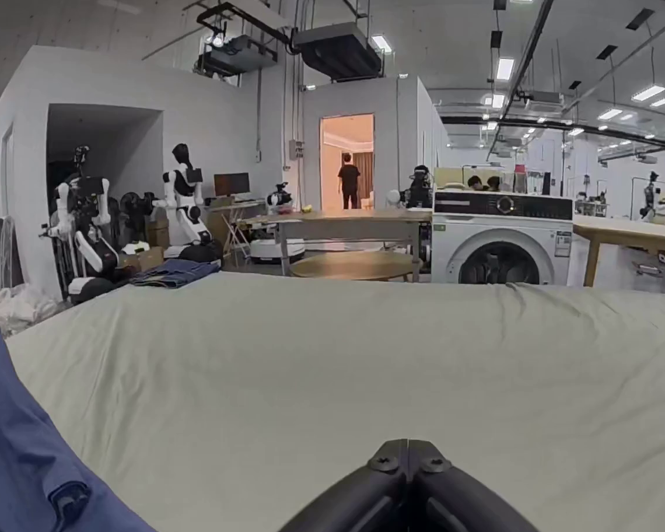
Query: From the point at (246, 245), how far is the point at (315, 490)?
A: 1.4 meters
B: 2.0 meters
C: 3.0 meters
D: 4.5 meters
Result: D
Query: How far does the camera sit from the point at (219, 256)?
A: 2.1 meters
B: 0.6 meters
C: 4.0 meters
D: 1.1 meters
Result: C
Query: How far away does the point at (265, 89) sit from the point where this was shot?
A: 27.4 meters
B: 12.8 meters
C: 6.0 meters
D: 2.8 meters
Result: C
